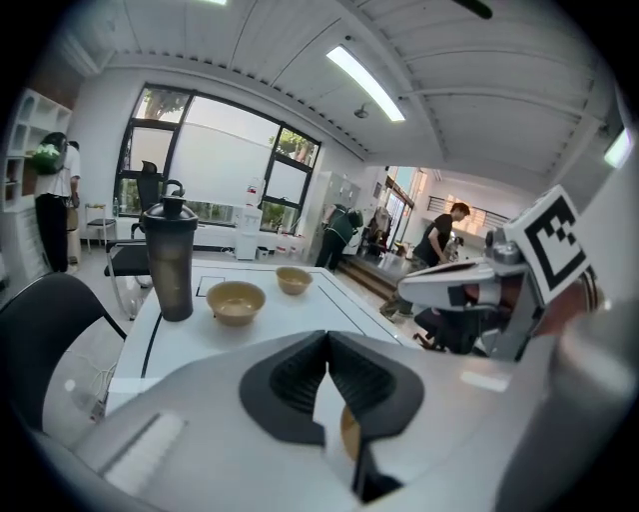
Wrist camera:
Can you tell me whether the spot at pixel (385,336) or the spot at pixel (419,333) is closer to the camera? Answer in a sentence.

Between the spot at pixel (385,336) and the spot at pixel (419,333), the one more in the foreground is the spot at pixel (385,336).

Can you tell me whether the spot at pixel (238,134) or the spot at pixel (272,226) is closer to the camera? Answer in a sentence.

Between the spot at pixel (238,134) and the spot at pixel (272,226), the one more in the foreground is the spot at pixel (238,134).

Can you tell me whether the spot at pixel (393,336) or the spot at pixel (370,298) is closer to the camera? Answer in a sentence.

Between the spot at pixel (393,336) and the spot at pixel (370,298), the one more in the foreground is the spot at pixel (393,336).

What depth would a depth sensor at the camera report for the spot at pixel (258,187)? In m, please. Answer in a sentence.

The photo places the spot at pixel (258,187) at a depth of 2.10 m.

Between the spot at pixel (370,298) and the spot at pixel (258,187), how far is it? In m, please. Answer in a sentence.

The direct distance between the spot at pixel (258,187) and the spot at pixel (370,298) works out to 2.55 m.

